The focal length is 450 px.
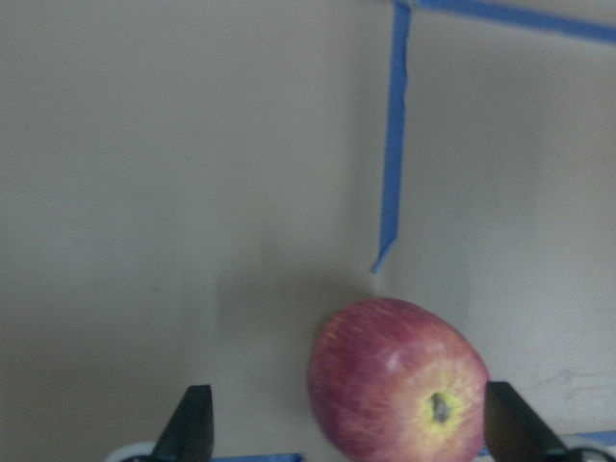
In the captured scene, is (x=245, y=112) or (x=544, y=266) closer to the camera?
(x=245, y=112)

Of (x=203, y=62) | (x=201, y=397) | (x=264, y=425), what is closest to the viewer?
(x=201, y=397)

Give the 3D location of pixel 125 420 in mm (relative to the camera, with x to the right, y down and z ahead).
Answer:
(-87, 88, 210)

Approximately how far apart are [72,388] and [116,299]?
1.78 inches

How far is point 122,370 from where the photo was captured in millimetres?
207

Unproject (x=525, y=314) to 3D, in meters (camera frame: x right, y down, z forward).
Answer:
(0.120, 0.046, 0.250)

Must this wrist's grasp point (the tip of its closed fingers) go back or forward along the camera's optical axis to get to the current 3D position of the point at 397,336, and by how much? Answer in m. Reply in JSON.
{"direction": "forward", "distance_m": 0.032}

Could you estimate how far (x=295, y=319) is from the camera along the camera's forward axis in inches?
8.76

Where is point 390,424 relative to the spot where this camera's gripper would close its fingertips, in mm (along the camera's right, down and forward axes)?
(20, 21, 21)

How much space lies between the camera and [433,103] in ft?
0.749

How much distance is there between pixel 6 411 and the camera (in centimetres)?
19.8

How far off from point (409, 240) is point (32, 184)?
178 mm

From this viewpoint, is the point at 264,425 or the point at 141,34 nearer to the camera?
the point at 141,34

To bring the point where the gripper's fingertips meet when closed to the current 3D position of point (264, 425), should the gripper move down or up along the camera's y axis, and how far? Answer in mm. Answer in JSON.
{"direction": "down", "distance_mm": 39}

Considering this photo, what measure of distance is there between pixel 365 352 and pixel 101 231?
129 mm

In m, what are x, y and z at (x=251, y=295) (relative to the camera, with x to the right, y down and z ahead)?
(-0.029, 0.031, 0.217)

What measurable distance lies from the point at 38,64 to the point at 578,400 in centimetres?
33.2

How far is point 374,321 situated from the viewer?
0.203 meters

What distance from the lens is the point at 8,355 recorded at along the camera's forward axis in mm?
197

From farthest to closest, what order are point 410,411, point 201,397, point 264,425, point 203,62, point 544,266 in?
1. point 544,266
2. point 264,425
3. point 203,62
4. point 410,411
5. point 201,397

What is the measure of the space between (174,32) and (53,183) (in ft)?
0.281

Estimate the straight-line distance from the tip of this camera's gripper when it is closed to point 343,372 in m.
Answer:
0.034

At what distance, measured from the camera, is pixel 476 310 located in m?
0.244

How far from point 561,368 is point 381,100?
186 mm

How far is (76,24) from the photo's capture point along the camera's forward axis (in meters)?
0.191

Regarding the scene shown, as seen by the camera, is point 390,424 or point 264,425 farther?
point 264,425

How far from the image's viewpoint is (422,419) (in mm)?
181
